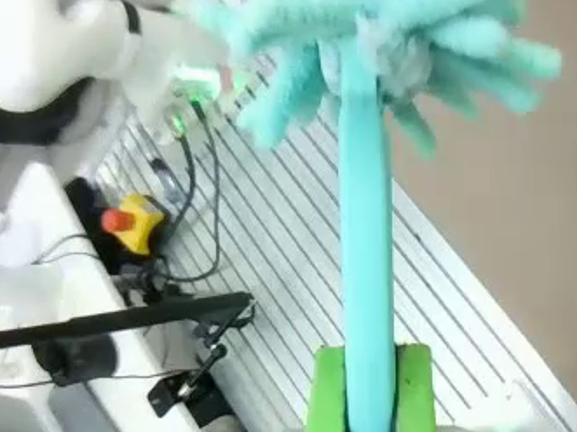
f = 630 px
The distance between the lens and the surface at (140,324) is 26.8 in.
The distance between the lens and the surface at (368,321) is 4.5 in.
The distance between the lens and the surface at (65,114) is 90.5 in.
